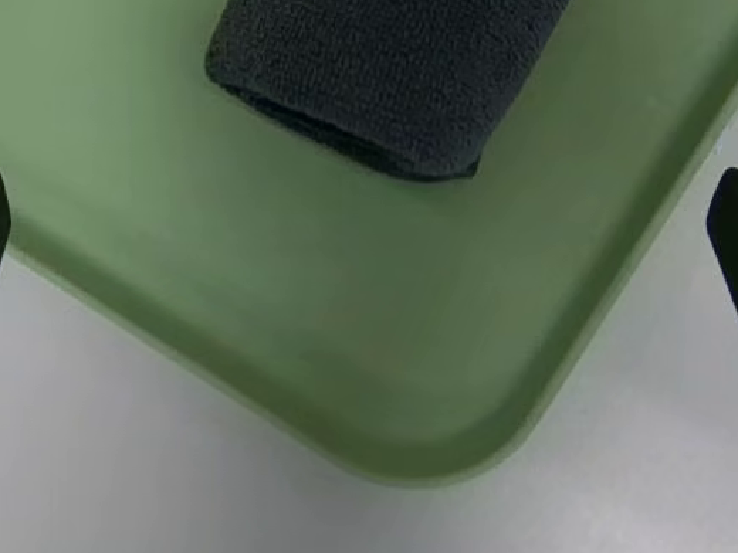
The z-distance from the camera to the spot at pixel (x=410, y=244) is 236 mm.
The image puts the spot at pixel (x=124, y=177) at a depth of 244 mm.
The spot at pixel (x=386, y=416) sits 240 mm from the camera.
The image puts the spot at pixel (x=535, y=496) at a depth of 239 mm.
